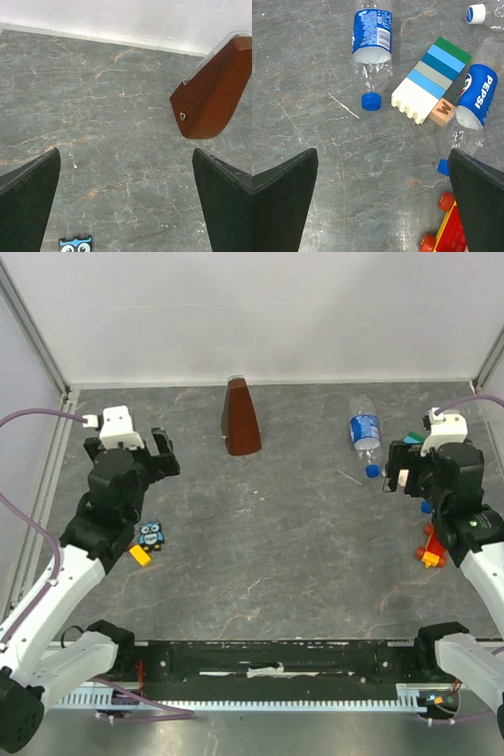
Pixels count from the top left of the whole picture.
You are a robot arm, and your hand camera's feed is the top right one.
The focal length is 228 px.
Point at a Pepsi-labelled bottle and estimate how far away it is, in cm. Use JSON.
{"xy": [477, 94], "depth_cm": 32.0}
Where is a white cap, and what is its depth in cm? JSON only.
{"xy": [476, 14], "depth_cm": 38.0}
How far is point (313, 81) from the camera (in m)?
0.395
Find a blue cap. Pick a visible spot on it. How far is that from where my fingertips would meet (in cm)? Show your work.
Where the fingertips would meet: at (382, 152), depth ≈ 15.0 cm
Blue cap: at (371, 102), depth ≈ 33.6 cm
Forward = object depth − fingertip depth = 33.6 − 15.0 = 18.6 cm
Right of the fingertips ≈ -1.7 cm
Down from the fingertips ≈ -5.3 cm
Straight-line distance = √(forward² + right² + down²) = √(18.6² + (-1.7)² + (-5.3)²) = 19.4 cm
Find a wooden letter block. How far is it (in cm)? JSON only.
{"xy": [443, 111], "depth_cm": 34.7}
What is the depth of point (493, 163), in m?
0.355
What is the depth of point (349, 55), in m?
0.408
